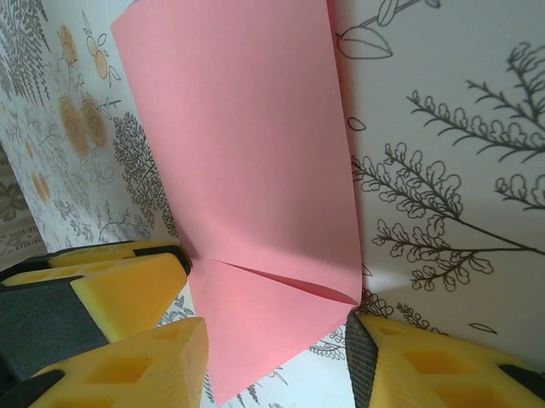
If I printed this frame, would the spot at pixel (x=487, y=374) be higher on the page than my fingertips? no
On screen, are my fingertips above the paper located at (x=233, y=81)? no
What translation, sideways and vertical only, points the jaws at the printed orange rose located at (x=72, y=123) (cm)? 13.0 centimeters to the left; 2.9 centimeters up
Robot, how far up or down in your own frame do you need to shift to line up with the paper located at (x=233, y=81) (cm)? 6.3 centimeters up
